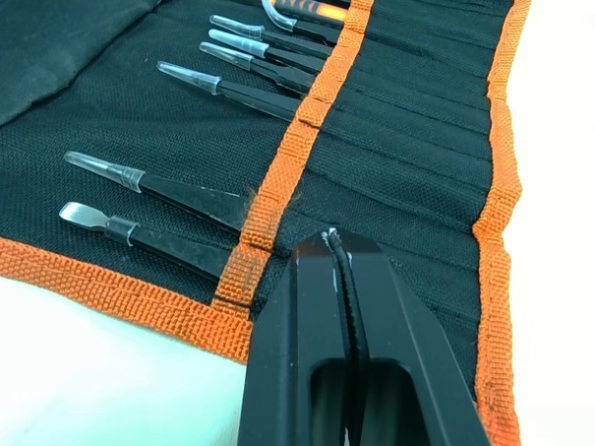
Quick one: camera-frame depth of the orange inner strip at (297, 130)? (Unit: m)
Roughly 0.136 m.
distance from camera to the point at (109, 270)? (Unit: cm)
Roughly 10.1 cm.
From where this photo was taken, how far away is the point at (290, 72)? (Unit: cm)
Roughly 15.7 cm.
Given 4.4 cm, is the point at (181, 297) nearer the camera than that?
Nope.
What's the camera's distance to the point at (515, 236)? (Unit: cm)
Roughly 12.3 cm.
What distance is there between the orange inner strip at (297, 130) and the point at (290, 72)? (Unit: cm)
Roughly 3.6 cm.
